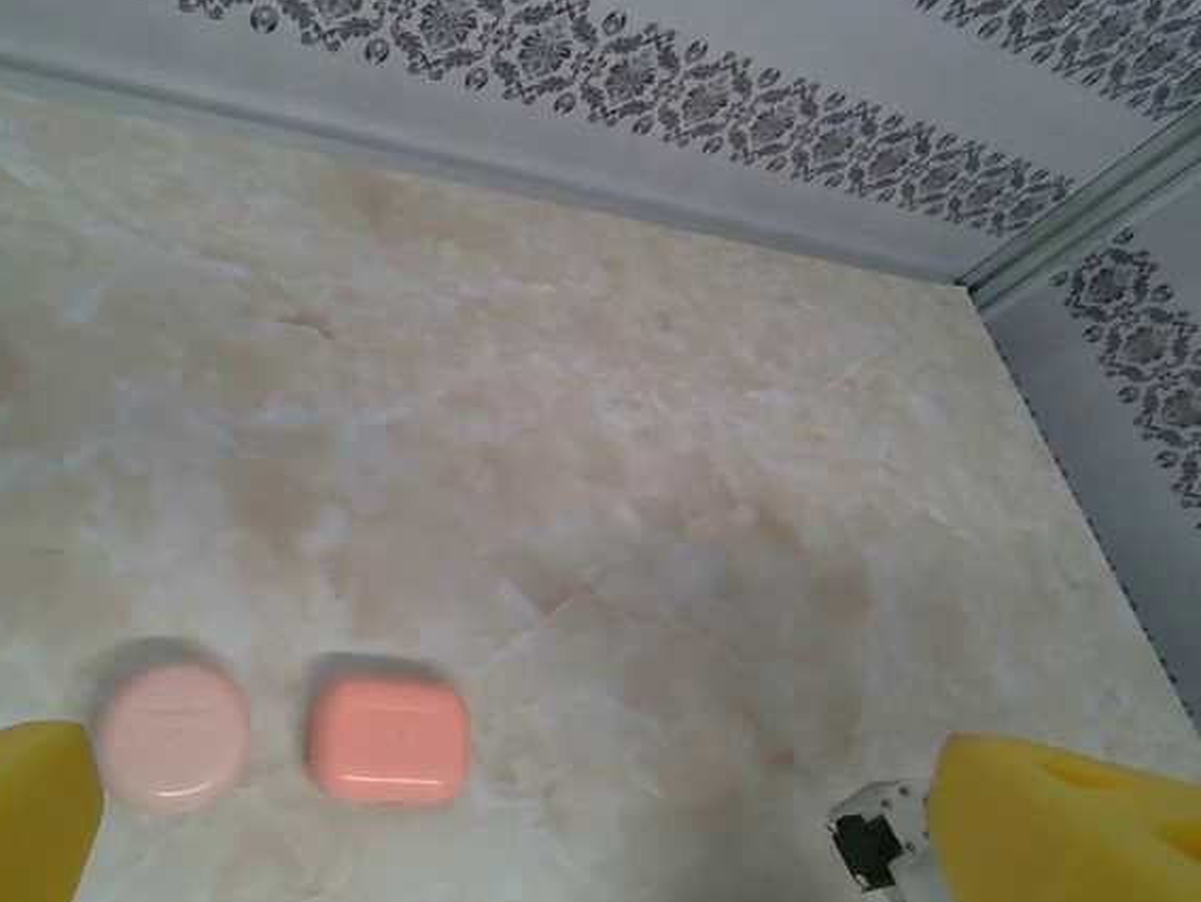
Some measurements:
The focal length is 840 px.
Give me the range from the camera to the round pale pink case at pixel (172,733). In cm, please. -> ~27.1 cm
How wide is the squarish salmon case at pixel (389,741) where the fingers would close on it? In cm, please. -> ~5.9 cm
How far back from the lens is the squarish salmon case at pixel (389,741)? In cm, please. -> ~30.0 cm
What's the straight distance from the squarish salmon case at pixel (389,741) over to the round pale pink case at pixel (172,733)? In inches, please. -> ~2.9 in
